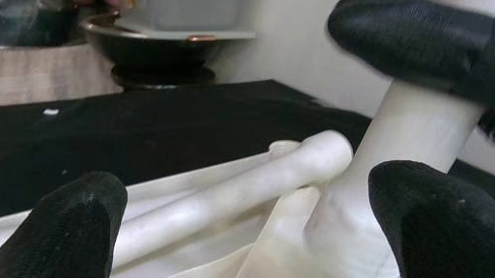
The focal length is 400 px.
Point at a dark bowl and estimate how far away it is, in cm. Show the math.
Location: (131, 50)
Endpoints: (85, 34), (204, 61)
Span in the image = √((204 − 85)² + (61 − 34)²) = 122 px
Physical span ≈ 25.6 cm
Distance = focal length × physical span / span in the image = 400 × 25.6 / 122 = 83.9 cm
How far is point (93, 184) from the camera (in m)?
0.087
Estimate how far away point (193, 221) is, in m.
0.296
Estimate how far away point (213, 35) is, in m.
0.808
